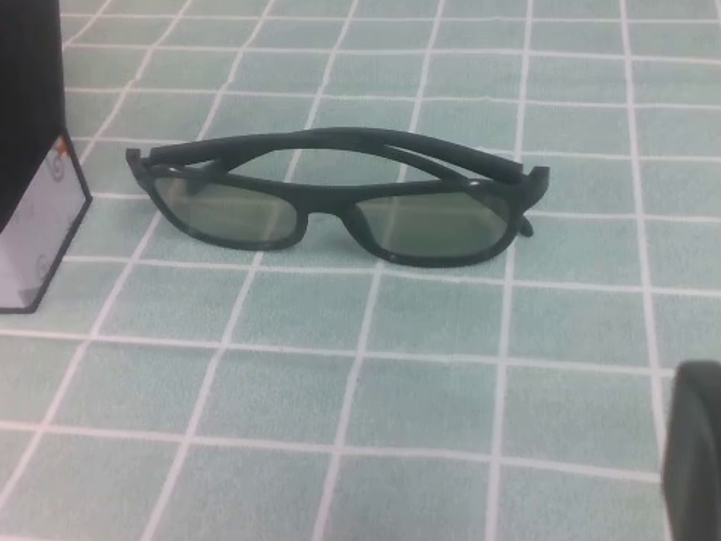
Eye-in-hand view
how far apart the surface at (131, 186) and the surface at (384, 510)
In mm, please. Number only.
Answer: 193
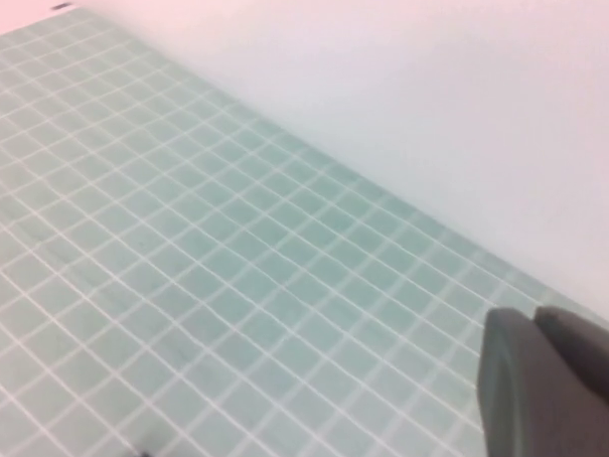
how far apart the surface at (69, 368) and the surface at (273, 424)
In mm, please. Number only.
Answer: 202
